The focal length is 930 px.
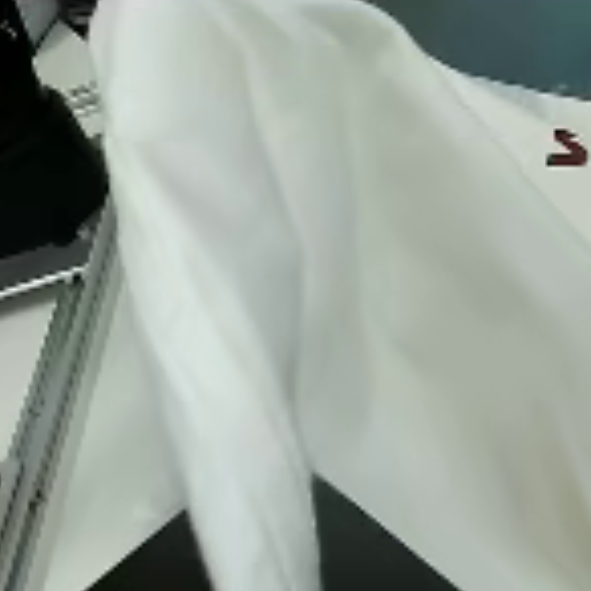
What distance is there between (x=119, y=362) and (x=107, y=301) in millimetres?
69

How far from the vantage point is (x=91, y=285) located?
63.9 cm

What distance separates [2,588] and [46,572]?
0.076ft

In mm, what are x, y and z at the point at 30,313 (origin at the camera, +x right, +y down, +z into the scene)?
(-186, 13, 647)

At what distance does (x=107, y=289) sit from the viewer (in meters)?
0.642

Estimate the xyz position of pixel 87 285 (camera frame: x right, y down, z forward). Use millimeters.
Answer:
(-143, -7, 637)

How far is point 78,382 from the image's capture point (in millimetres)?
575

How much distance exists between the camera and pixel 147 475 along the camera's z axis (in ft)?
1.599

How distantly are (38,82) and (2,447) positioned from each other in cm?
26.0

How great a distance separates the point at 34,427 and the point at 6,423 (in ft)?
0.078

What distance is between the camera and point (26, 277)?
0.658 metres

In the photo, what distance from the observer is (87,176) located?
682 millimetres

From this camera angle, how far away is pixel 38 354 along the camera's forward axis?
60.3 cm

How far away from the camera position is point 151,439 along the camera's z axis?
1.673ft

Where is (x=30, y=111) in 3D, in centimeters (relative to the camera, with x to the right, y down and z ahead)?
(-18.1, -12.5, 64.4)

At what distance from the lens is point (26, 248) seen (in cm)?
68.0
